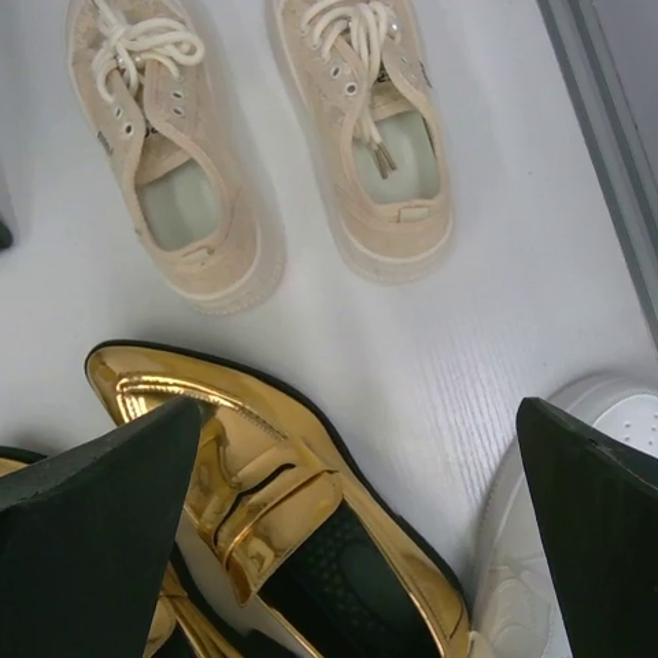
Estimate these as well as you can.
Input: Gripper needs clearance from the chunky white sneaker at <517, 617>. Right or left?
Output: left
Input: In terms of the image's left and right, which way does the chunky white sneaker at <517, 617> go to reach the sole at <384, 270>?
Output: left
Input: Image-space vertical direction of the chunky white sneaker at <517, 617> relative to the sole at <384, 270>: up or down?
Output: down
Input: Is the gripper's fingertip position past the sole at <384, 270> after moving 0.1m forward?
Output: no
